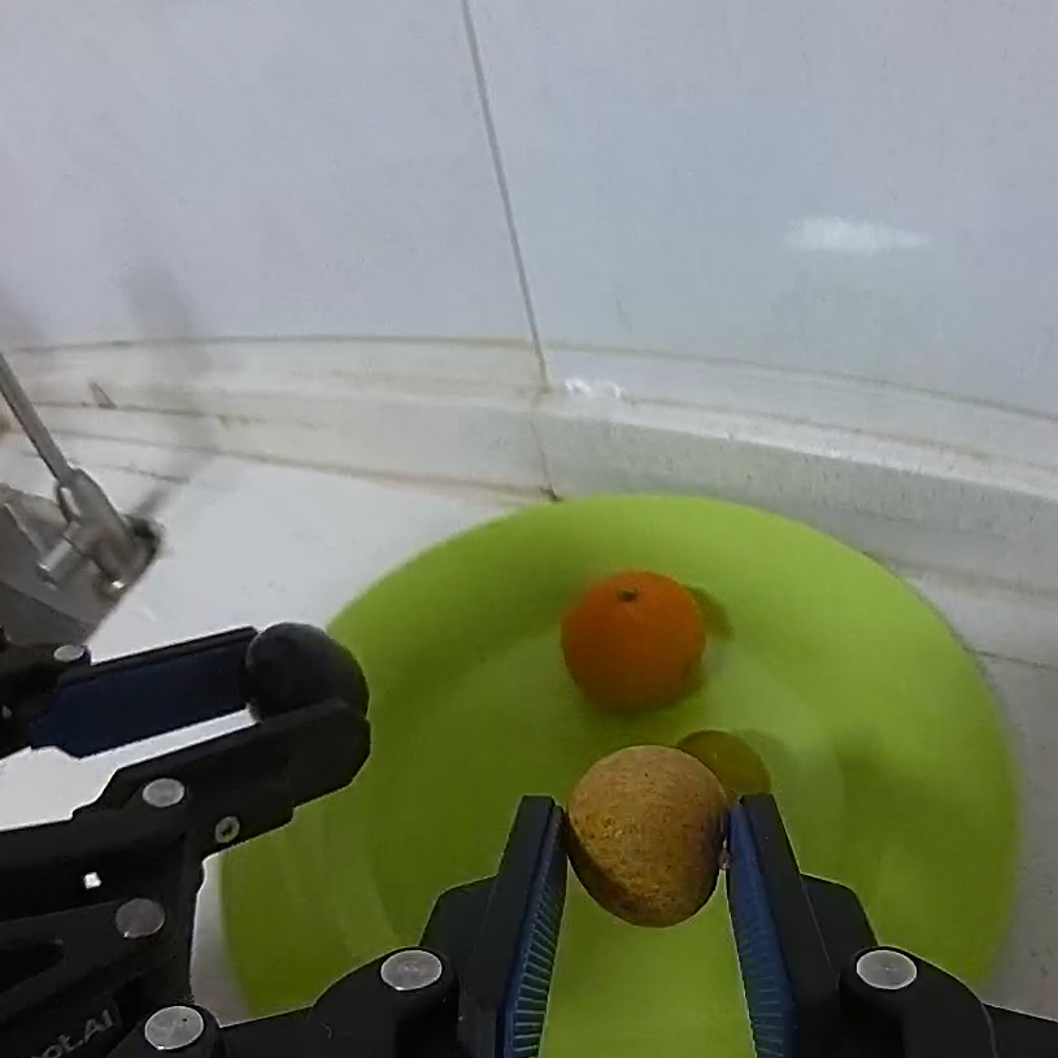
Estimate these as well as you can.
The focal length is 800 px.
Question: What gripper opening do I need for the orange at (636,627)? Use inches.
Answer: Approx. 1.6 inches

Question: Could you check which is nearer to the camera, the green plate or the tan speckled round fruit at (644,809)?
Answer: The tan speckled round fruit

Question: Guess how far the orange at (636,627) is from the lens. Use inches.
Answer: Approx. 8.6 inches

